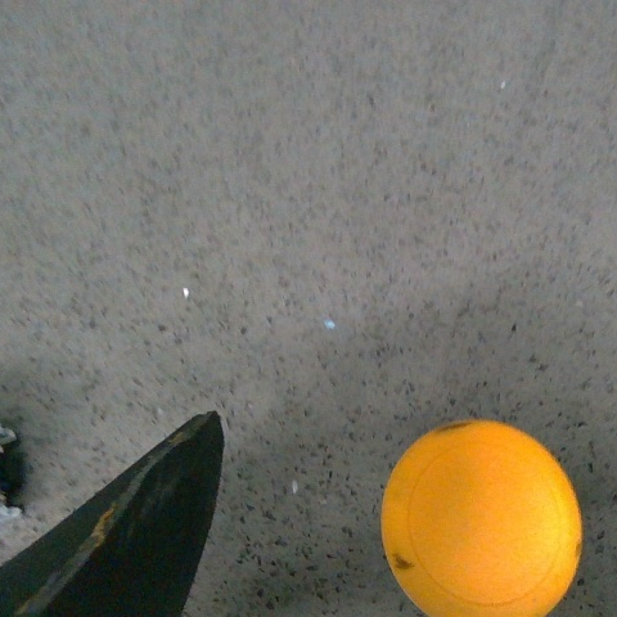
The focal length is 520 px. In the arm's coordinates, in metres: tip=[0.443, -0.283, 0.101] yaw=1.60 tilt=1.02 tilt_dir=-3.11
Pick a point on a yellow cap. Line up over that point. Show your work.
Yellow cap: at (482, 519)
Spot straight below the gripper: (426, 424)
Error right in the image ≈ 0.007 m
Error up in the image ≈ -0.018 m
Image right, in the arm's axes = (cos(yaw), sin(yaw)) = (cos(1.60), sin(1.60)) = (-0.029, 1.000)
Image up, in the arm's axes = (-sin(yaw), cos(yaw)) = (-1.000, -0.029)
Move = error right × image right + error up × image up = 0.007 × (-0.029, 1.000) + (-0.018) × (-1.000, -0.029) = (0.018, 0.008) m
Target = tip + move = (0.443, -0.283) + (0.018, 0.008) = (0.461, -0.275) m
Distance to move = √(0.018² + 0.008²) = 0.01970 m
Lined up to begin with (within 0.02 m)? 0.01970 < 0.02, so yes
